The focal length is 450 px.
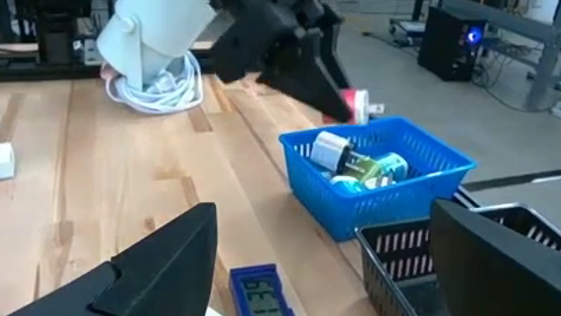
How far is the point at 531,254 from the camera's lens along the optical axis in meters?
0.074

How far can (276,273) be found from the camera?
1.088 ft

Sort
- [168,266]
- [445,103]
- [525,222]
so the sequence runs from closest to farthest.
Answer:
[168,266] < [525,222] < [445,103]

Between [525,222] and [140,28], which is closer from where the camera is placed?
[525,222]

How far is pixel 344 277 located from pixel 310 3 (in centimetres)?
22.1

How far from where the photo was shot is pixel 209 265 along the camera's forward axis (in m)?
0.100

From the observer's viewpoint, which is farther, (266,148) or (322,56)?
(266,148)

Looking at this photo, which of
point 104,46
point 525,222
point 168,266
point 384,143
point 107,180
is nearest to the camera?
point 168,266

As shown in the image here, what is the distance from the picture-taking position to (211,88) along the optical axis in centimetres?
69.4

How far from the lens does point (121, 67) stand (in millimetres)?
590

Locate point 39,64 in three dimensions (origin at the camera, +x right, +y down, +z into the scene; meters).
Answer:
(-0.354, -0.138, 0.666)

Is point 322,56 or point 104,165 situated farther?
point 104,165

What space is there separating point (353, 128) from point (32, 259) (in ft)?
1.014

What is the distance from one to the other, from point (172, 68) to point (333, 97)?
348mm

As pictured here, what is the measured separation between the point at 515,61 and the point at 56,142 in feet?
13.835

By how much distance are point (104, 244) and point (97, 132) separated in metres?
0.211

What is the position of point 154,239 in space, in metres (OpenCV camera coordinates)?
(-0.024, 0.015, 0.086)

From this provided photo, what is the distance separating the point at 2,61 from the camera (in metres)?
0.666

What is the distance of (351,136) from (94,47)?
0.448 meters

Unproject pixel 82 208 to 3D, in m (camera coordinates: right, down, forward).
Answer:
(-0.176, 0.045, 0.405)

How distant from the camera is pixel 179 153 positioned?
507 millimetres

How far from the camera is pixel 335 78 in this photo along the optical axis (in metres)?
0.393

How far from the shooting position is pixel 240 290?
1.040 ft
